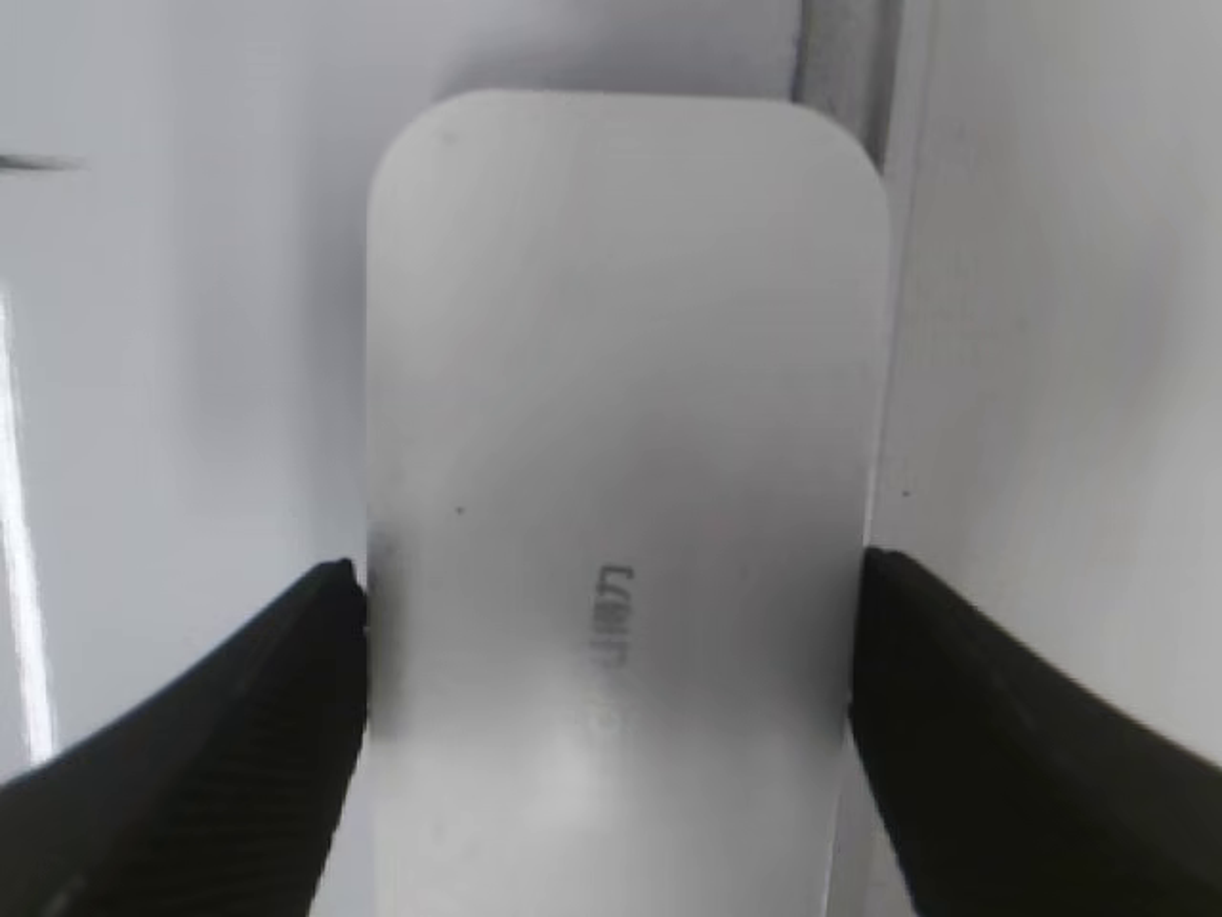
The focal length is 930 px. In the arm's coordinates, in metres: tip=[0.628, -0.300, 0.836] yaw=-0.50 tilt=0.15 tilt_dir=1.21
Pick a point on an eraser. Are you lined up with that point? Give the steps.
Eraser: at (621, 497)
Going straight down, the gripper lands at: (606, 620)
Error right in the image ≈ 0.002 m
Error up in the image ≈ 0.021 m
Image right, in the arm's axes = (cos(yaw), sin(yaw)) = (cos(-0.50), sin(-0.50)) = (0.878, -0.479)
Image up, in the arm's axes = (-sin(yaw), cos(yaw)) = (0.479, 0.878)
Move = error right * image right + error up * image up = 0.002 * (0.878, -0.479) + 0.021 * (0.479, 0.878) = (0.012, 0.017) m
New position = tip + move = (0.628, -0.300) + (0.012, 0.017) = (0.640, -0.283) m
Length of the move = sqrt(0.012^2 + 0.017^2) = 0.021 m
Lined up (within 0.02 m)? 0.021 >= 0.02, so no
